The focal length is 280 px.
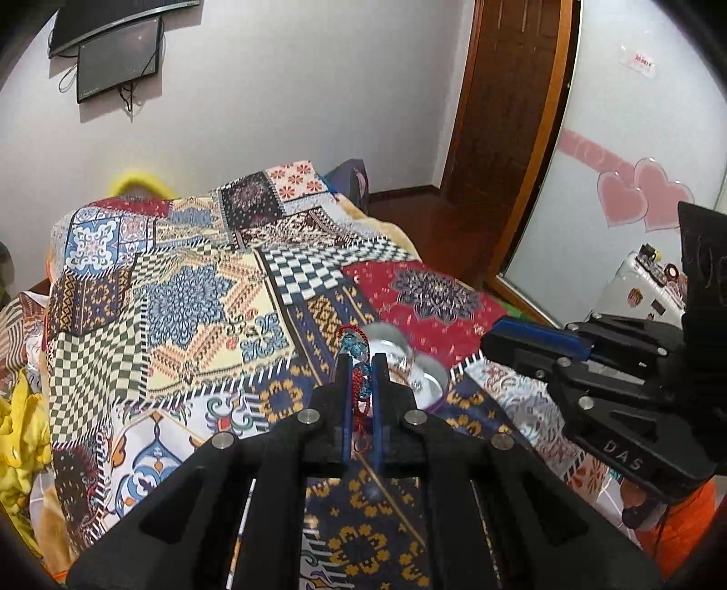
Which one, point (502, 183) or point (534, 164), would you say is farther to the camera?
point (502, 183)

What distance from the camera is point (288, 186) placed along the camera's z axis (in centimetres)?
65.8

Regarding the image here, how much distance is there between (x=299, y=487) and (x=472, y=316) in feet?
0.96

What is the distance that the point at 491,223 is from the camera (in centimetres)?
176.5

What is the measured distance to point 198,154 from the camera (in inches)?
40.02

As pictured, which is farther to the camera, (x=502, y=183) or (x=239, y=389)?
(x=502, y=183)

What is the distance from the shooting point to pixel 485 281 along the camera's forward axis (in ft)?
4.29

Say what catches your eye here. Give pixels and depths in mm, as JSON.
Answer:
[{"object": "heart-shaped tin", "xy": [429, 379], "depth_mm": 224}, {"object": "patchwork bedspread", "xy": [182, 295], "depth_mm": 289}, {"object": "wooden door", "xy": [504, 136], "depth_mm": 1433}]

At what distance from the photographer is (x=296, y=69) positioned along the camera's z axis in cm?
100.6

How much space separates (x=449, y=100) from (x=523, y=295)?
1.50m

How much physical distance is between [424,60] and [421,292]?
1817 millimetres

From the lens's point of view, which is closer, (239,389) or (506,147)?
(239,389)

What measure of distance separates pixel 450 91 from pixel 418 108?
0.34 meters

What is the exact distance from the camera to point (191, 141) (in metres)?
0.95

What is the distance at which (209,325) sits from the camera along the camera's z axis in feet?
0.88

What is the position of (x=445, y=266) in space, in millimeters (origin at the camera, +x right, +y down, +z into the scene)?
(452, -148, 1509)

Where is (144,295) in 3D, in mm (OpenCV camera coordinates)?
(-295, 3, 289)

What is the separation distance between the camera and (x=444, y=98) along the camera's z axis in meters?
1.60
